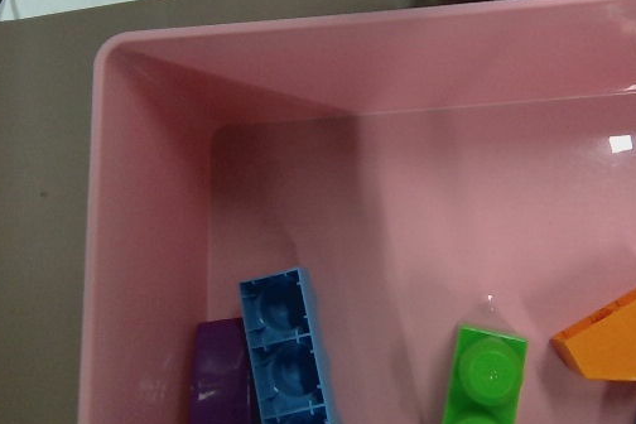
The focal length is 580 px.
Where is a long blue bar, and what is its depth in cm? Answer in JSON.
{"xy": [292, 380], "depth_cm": 28.6}
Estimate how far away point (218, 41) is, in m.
0.250
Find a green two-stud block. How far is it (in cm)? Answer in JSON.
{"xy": [482, 400], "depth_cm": 24.6}
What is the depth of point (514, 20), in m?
0.246
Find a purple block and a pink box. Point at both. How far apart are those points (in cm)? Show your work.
Purple block: at (222, 398), depth ≈ 27.6 cm
Pink box: at (147, 254), depth ≈ 26.5 cm
Offset in the image plane ≈ 7.6 cm
Depth offset = 27.6 − 26.5 = 1.1 cm
Distance = √(offset in the image plane² + depth offset²) = √(7.6² + 1.1²) = 7.7 cm
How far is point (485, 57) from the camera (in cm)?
27.8
